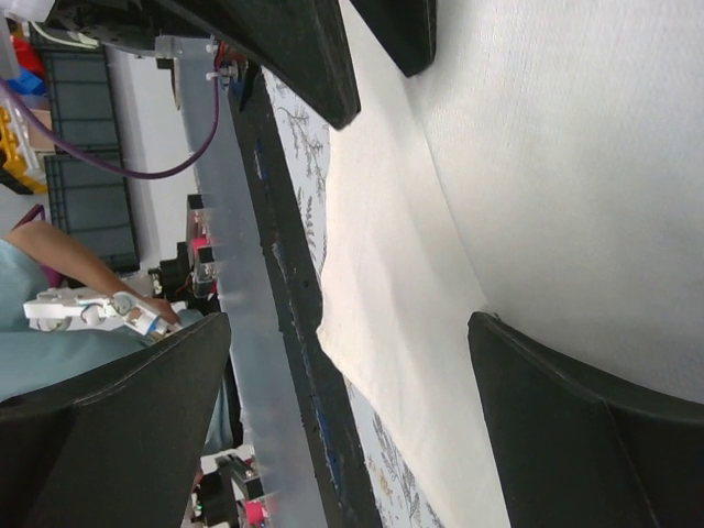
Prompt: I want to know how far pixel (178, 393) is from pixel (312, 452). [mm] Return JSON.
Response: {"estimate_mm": 303}

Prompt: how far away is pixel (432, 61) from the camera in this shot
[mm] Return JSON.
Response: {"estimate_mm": 149}

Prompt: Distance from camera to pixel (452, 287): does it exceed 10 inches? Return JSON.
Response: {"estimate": false}

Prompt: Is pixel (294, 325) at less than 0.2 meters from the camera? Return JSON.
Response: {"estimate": false}

